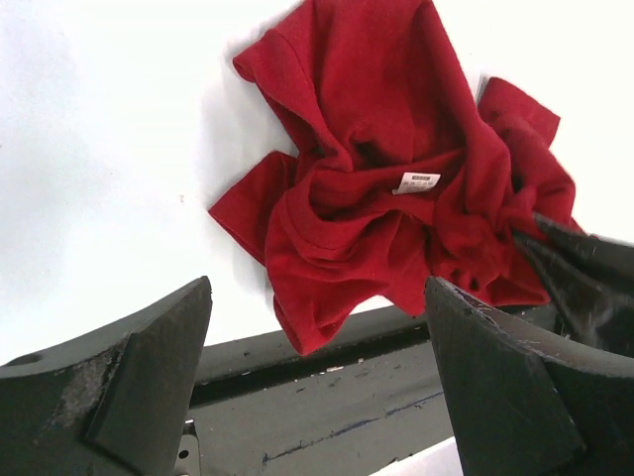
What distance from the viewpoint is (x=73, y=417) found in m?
0.067

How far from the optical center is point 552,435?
0.068 meters

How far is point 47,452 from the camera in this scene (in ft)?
0.208

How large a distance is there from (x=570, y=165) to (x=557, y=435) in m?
0.418

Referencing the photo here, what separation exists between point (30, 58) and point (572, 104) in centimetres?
43.9

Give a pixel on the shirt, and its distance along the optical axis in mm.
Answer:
[385,169], 235 mm

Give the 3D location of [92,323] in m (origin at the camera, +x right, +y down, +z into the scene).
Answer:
(-0.126, 0.050, 0.213)

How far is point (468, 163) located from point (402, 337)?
0.562ft

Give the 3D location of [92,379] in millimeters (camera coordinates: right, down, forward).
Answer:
(-43, 27, 72)

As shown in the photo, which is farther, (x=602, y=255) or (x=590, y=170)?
(x=590, y=170)

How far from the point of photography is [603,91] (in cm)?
40.2

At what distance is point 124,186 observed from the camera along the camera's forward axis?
0.206 metres

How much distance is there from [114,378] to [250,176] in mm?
170

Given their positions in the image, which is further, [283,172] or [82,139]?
[283,172]

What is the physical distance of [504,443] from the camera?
0.085 metres

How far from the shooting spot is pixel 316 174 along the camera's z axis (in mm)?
218

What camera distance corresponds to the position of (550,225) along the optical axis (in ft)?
0.730
